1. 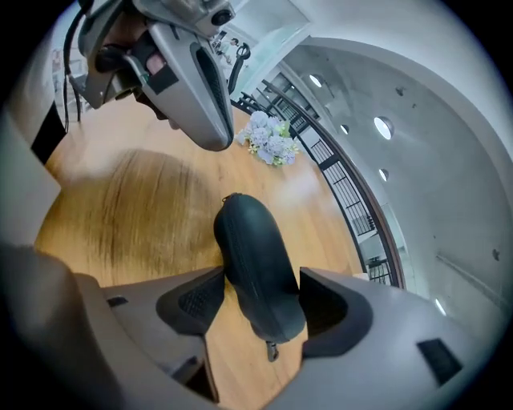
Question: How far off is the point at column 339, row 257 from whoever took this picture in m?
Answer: 0.349

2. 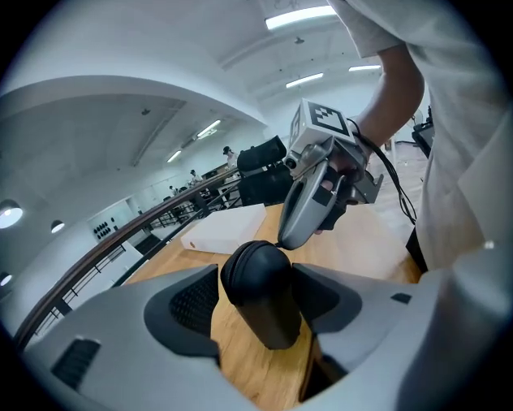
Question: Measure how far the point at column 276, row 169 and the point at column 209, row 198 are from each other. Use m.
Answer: 2.386

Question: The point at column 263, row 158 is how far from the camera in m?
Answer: 0.745

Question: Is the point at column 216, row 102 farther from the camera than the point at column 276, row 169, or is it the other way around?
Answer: point at column 216, row 102

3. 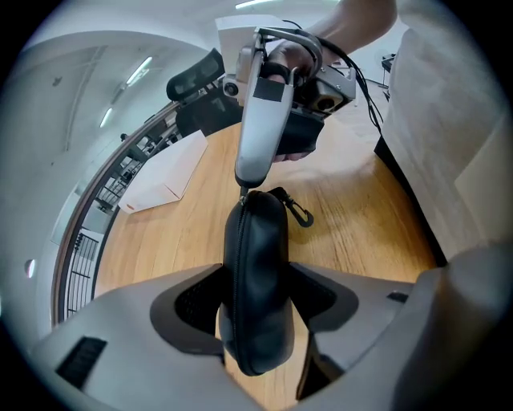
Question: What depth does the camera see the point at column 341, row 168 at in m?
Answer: 0.167

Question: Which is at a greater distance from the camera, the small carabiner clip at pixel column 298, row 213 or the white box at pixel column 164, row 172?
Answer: white box

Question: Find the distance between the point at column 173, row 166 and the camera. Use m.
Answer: 0.239

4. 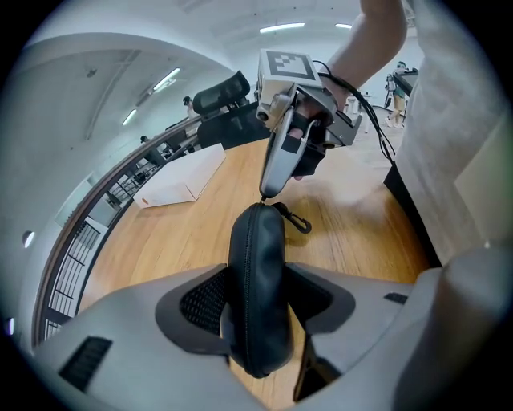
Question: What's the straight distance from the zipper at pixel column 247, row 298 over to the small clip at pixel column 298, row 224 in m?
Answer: 0.111

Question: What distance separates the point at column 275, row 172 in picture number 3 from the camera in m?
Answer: 0.206

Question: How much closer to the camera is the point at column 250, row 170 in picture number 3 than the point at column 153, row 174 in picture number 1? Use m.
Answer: 0.033

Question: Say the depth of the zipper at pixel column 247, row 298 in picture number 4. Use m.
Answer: 0.079

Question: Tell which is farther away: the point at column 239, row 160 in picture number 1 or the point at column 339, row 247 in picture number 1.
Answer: point at column 339, row 247 in picture number 1

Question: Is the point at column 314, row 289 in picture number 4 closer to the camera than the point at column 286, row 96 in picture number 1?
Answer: yes

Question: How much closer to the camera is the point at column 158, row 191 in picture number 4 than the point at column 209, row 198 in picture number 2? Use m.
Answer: 2.519

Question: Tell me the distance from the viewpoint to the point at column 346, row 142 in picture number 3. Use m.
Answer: 0.192

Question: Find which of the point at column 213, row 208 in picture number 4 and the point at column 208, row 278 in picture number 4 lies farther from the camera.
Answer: point at column 213, row 208 in picture number 4

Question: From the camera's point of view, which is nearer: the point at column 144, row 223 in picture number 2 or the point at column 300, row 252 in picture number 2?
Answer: point at column 300, row 252 in picture number 2

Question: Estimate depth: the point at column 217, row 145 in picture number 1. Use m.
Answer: 0.094

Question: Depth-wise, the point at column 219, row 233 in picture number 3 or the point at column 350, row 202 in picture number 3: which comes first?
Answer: point at column 350, row 202 in picture number 3

